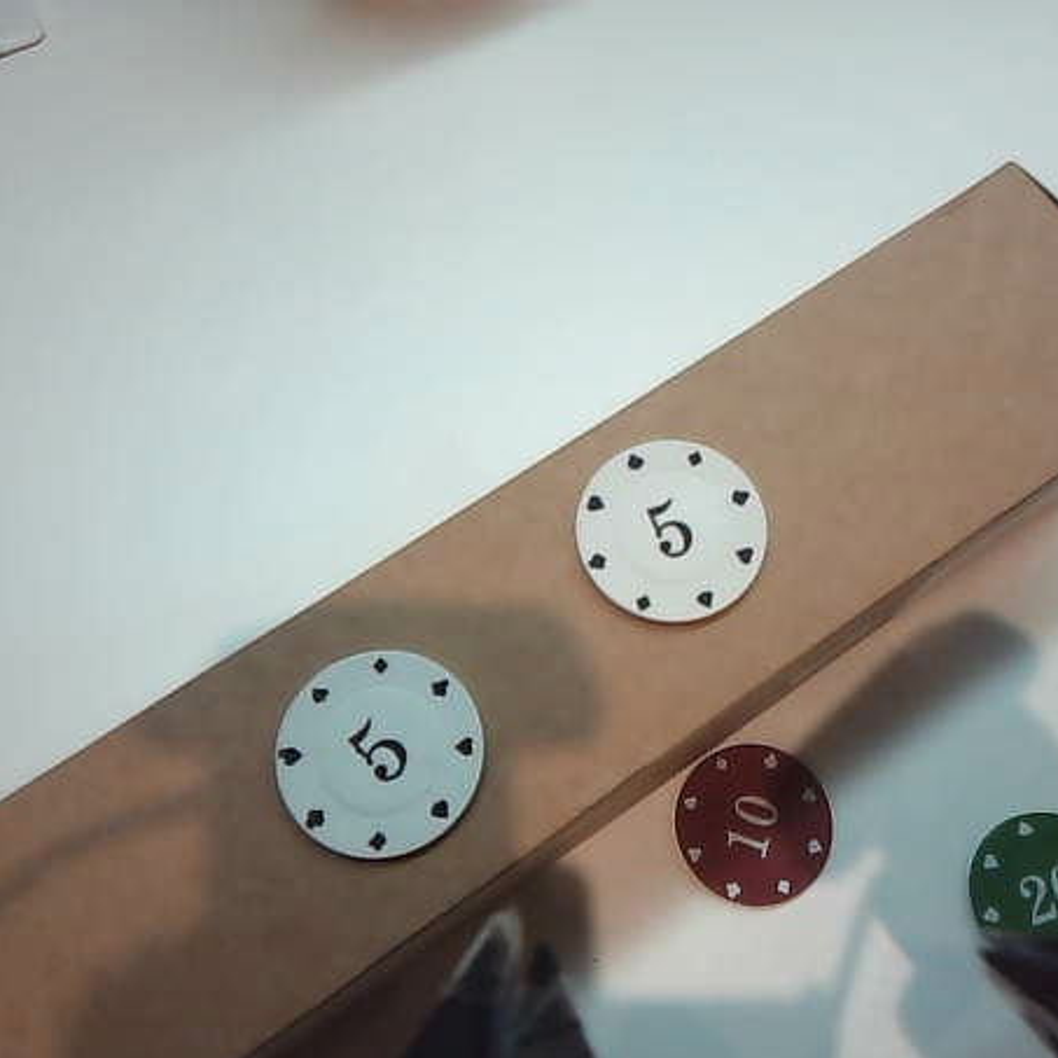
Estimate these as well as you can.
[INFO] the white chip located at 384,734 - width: 3.8 cm
